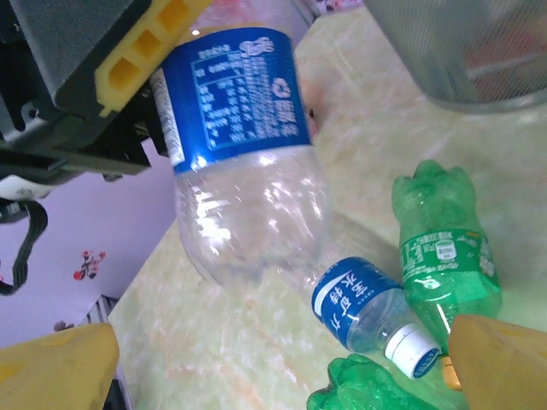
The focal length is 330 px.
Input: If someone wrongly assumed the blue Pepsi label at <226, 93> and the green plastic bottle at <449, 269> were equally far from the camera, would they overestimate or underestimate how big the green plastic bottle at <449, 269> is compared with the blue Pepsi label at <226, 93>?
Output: Underestimate.
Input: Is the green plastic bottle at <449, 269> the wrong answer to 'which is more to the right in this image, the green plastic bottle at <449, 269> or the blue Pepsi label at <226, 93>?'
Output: No.
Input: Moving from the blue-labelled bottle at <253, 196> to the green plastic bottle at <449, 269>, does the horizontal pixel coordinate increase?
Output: Yes.
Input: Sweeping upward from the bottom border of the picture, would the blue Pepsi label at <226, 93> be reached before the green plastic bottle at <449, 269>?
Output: No.
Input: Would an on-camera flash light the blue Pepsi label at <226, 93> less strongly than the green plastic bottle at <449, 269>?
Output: No.
